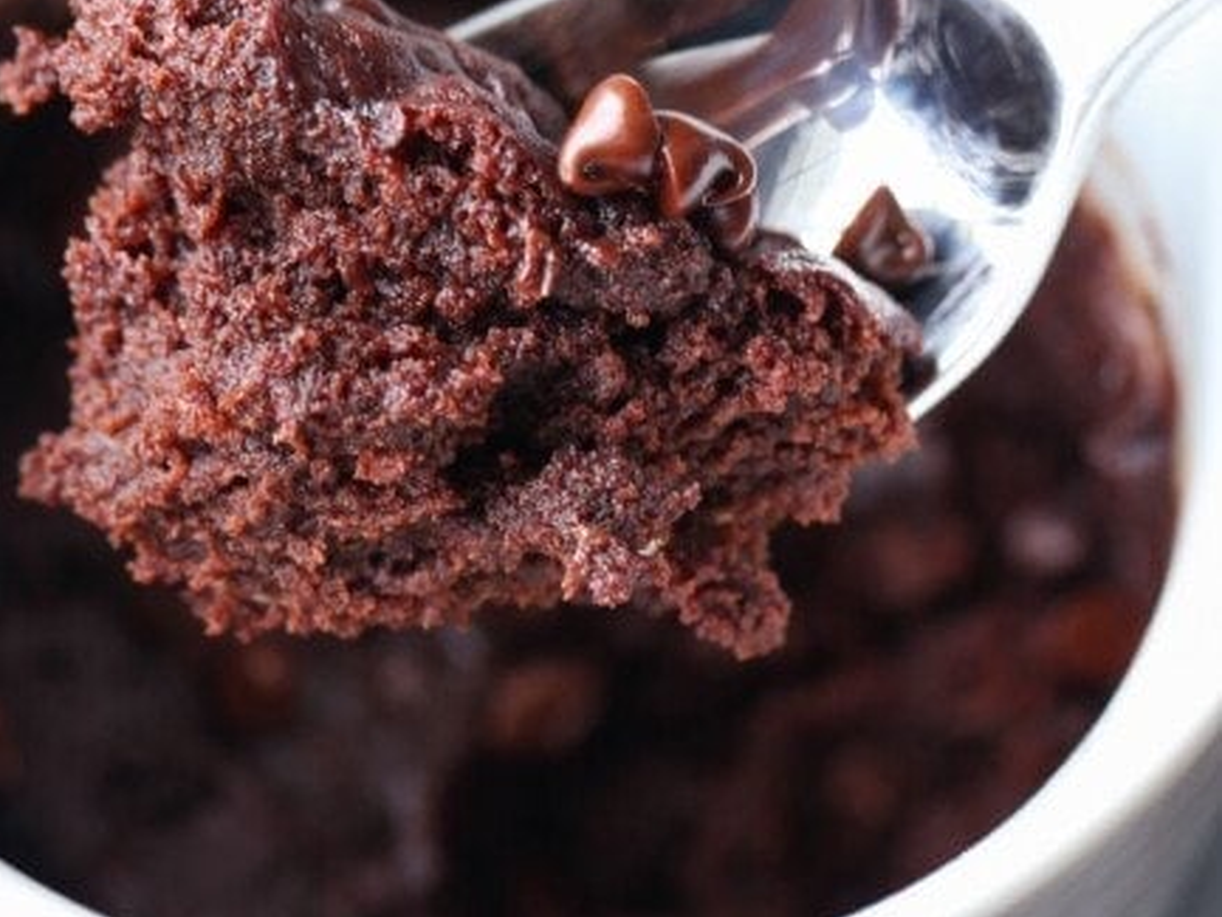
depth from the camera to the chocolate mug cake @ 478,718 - 28.9 cm
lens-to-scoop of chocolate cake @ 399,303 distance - 23.9 cm
